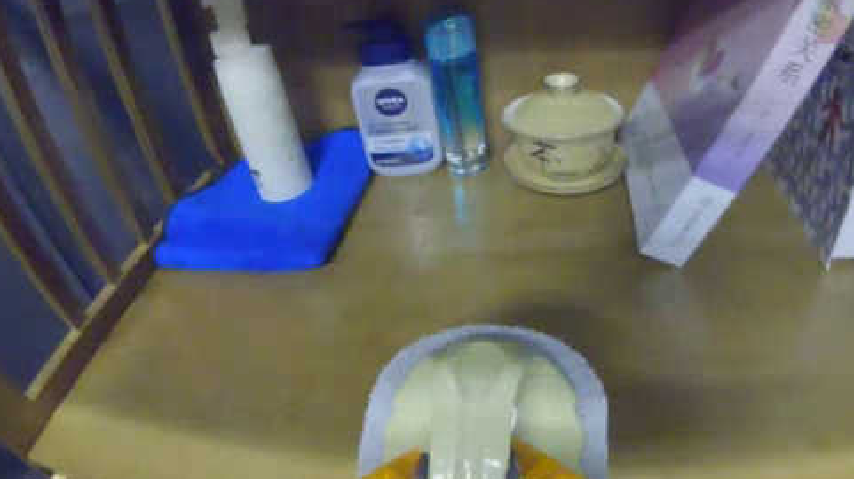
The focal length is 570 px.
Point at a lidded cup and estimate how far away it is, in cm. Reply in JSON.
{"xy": [565, 130], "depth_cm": 35.9}
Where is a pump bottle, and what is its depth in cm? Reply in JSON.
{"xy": [253, 103], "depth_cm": 36.8}
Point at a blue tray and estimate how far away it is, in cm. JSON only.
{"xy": [253, 233], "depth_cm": 36.3}
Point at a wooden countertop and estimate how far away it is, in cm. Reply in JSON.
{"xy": [785, 378], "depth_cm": 24.2}
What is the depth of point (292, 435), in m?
0.249
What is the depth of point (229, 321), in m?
0.320
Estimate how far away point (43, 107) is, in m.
0.283
